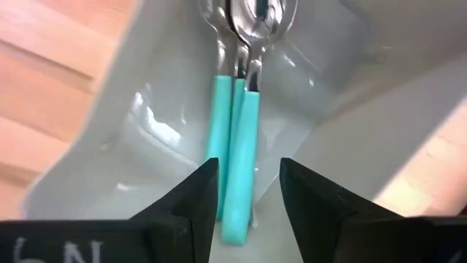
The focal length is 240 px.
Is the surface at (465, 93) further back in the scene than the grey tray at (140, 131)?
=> No
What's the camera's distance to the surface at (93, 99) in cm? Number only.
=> 17.4
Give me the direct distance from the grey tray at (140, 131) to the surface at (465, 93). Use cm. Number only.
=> 20.6
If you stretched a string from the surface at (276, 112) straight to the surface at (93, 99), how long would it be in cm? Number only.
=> 13.6
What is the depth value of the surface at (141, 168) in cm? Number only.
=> 19.1
